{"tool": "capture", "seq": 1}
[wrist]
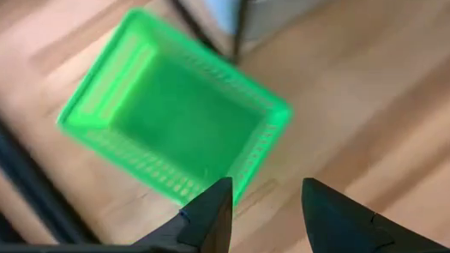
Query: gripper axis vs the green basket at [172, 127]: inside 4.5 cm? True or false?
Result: False
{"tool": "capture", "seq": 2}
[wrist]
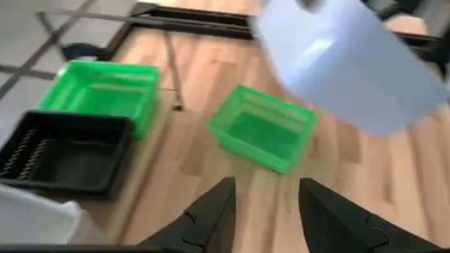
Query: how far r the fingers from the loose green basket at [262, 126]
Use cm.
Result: 40.7 cm
